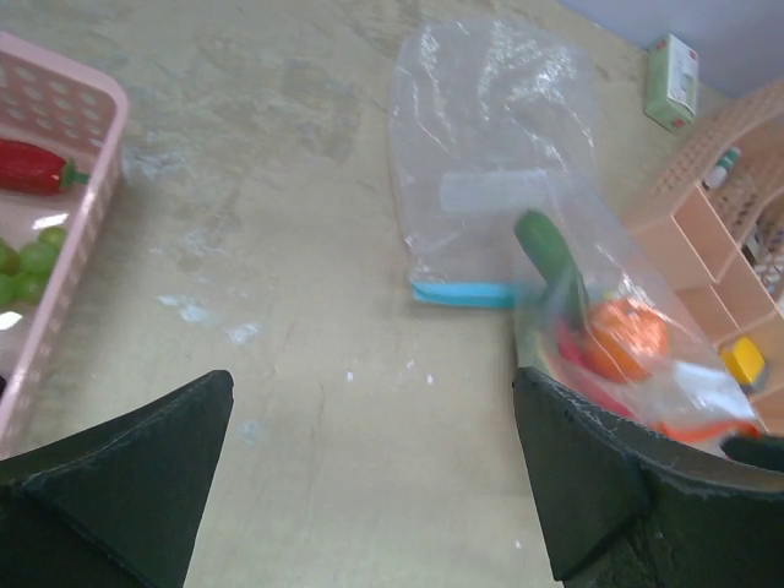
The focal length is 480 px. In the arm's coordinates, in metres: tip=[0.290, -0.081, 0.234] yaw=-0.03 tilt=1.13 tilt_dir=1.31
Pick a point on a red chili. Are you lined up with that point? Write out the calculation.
Red chili: pixel (31, 170)
Spot straight below the gripper: (252, 401)
Error right in the image: about -0.146 m
Error up in the image: about 0.136 m
Image right, in the arm's axes = (cos(yaw), sin(yaw)) = (cos(-0.03), sin(-0.03)) = (1.000, -0.030)
Image up, in the arm's axes = (-sin(yaw), cos(yaw)) = (0.030, 1.000)
Move = error right * image right + error up * image up = -0.146 * (1.000, -0.030) + 0.136 * (0.030, 1.000) = (-0.142, 0.140) m
Target = tip + move = (0.290, -0.081) + (-0.142, 0.140) = (0.148, 0.059) m
Distance to move = sqrt((-0.142)^2 + 0.140^2) = 0.199 m
Lined up (within 0.02 m)? 0.199 >= 0.02, so no
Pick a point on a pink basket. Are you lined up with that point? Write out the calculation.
Pink basket: pixel (61, 107)
Spot straight below the gripper: (252, 401)
Error right in the image: about -0.129 m
Error up in the image: about 0.162 m
Image right, in the arm's axes = (cos(yaw), sin(yaw)) = (cos(-0.03), sin(-0.03)) = (1.000, -0.030)
Image up, in the arm's axes = (-sin(yaw), cos(yaw)) = (0.030, 1.000)
Move = error right * image right + error up * image up = -0.129 * (1.000, -0.030) + 0.162 * (0.030, 1.000) = (-0.124, 0.166) m
Target = tip + move = (0.290, -0.081) + (-0.124, 0.166) = (0.166, 0.085) m
Distance to move = sqrt((-0.124)^2 + 0.166^2) = 0.207 m
Lined up (within 0.02 m)? 0.207 >= 0.02, so no
